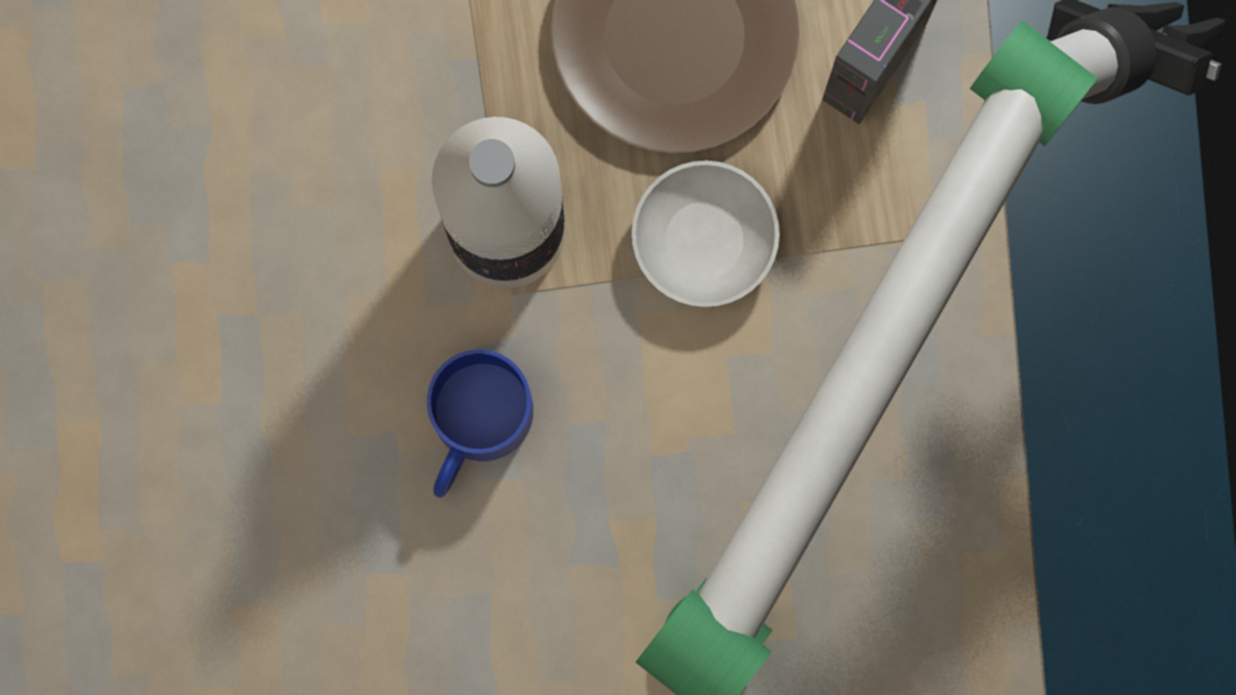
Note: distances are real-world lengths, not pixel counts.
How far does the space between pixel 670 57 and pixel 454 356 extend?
29.2 cm

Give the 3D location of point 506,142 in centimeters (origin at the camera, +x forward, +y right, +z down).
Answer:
(227.3, -7.5, -13.8)

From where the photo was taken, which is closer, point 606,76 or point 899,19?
point 899,19

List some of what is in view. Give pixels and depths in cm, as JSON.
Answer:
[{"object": "bowl", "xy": [705, 234], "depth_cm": 254.1}]

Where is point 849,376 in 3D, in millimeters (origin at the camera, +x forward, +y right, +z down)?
(2039, 139, 18)

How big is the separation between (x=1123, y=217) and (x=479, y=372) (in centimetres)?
93.1

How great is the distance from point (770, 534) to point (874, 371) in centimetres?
12.1

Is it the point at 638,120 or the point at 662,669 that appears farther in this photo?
the point at 638,120

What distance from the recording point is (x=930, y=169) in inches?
100.48

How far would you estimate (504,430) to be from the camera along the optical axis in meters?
2.526

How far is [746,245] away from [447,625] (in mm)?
362

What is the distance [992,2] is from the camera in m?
3.262

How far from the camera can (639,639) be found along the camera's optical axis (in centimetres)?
251.3

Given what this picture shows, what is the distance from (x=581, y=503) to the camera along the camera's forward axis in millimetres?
2524

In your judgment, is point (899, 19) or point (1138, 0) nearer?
point (899, 19)

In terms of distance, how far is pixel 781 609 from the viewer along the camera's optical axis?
8.252 feet

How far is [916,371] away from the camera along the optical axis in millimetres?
2535

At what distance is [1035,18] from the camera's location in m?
3.261
